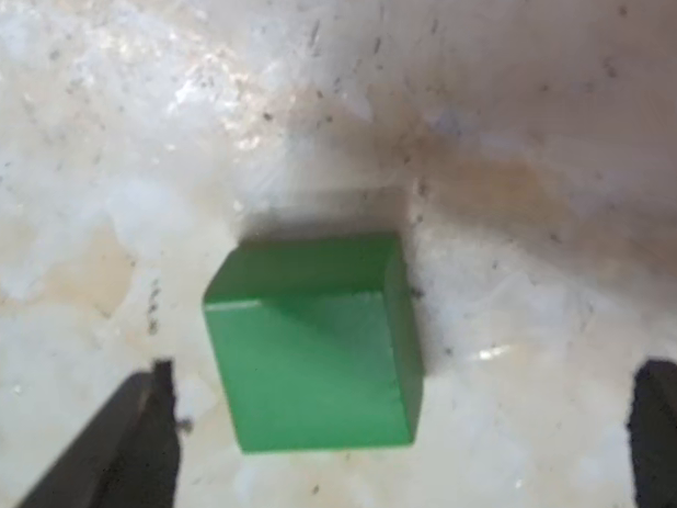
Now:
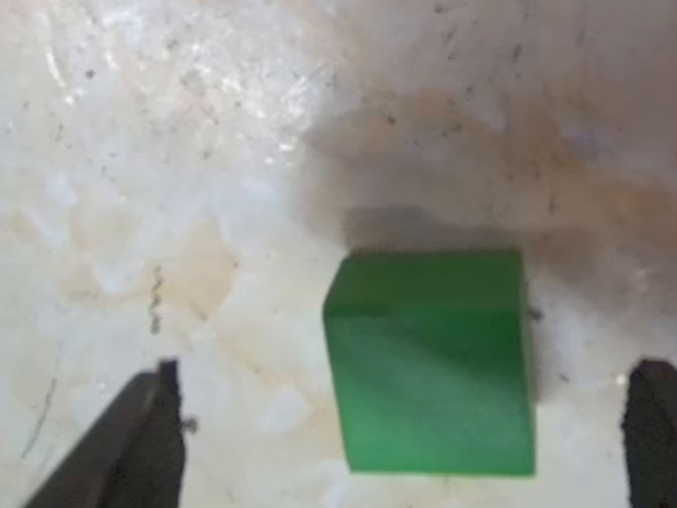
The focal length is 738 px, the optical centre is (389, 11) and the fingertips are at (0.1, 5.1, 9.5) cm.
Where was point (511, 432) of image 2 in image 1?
[401, 406]
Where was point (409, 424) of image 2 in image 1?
[304, 404]
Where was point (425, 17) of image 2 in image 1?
[289, 15]
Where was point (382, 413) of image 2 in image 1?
[279, 395]
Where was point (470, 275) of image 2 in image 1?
[353, 260]
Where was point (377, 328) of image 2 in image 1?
[270, 315]
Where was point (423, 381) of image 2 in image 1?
[317, 363]
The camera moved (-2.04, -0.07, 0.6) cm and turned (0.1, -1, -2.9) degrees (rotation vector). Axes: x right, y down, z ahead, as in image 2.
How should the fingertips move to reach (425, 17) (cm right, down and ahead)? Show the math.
Same point in image 1: (289, 15)
Lens distortion: small
With the camera's turn undone = (289, 15) rotated by (-0.1, 1, 2.9) degrees = (302, 12)
Shift in x = 302 − 425 = -123 px
Pixels from centre = 302 − 389 = -87 px
Depth = (focal length × move right − pixels from centre × move ahead) ÷ shift = (738 × (-2.04) − (-87) × 0.6) ÷ (-123) = (-1505.52 − (-52.2)) ÷ (-123) = -1453.32 ÷ (-123) = 11.8 cm
Right of the camera = (x − centre x) × depth ÷ focal length = (425 − 389) × 11.8 ÷ 738 = 0.6 cm
Down from the camera = (y − centre y) × depth ÷ focal length = (17 − 11) × 11.8 ÷ 738 = 0.1 cm
From the fingertips = (right, down, depth) − fingertips = (0.6, 0.1, 11.8) − (0.1, 5.1, 9.5) = (0.5, -5.0, 2.3) cm
Between the fingers? no
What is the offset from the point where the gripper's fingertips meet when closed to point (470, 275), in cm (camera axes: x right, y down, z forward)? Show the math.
Same point in image 1: (353, 260)
Lens distortion: small
With the camera's turn undone = (353, 260) rotated by (-0.1, 1, 2.9) degrees = (353, 259)
Shift in x = 353 − 470 = -117 px
Pixels from centre = 353 − 389 = -36 px
Depth = (focal length × move right − pixels from centre × move ahead) ÷ shift = (738 × (-2.04) − (-36) × 0.6) ÷ (-117) = (-1505.52 − (-21.6)) ÷ (-117) = -1483.92 ÷ (-117) = 12.7 cm
Right of the camera ≈ 1.4 cm
Down from the camera ≈ 4.2 cm
From the fingertips = (right, down, depth) − fingertips = (1.4, 4.2, 12.7) − (0.1, 5.1, 9.5) = (1.3, -0.9, 3.2) cm
Between the fingers? no
